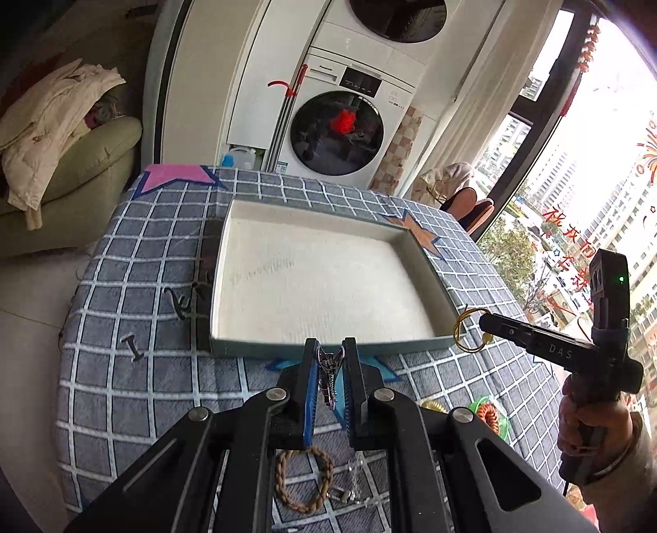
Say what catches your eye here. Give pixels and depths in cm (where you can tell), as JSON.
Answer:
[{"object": "silver chain", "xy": [352, 483]}, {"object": "braided brown bracelet", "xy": [304, 480]}, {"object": "teal box", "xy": [254, 348], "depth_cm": 19.8}, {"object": "sofa", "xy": [69, 188]}, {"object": "silver hair clip", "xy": [329, 373], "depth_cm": 12.7}]

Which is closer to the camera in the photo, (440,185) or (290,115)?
(290,115)

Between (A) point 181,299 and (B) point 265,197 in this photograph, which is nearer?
(A) point 181,299

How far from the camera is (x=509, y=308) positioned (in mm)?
451

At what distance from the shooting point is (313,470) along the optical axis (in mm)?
165

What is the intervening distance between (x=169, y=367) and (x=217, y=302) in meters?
0.08

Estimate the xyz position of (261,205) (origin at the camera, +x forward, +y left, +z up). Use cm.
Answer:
(32.9, 9.5, 10.4)

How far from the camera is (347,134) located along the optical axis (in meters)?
1.17

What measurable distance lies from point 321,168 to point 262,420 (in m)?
1.41

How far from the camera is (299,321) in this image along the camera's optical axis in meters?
0.26

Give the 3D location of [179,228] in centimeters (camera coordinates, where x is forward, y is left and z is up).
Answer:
(28.6, 20.0, 6.9)

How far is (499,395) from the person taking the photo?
280 mm

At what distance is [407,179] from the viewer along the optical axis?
1.51 metres

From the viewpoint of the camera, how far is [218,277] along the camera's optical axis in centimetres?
23.2

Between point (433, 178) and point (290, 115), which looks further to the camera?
point (433, 178)

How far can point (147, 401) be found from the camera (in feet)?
0.50

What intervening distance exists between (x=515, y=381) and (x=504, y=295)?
0.765 ft

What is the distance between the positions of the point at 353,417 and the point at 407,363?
22.3 centimetres
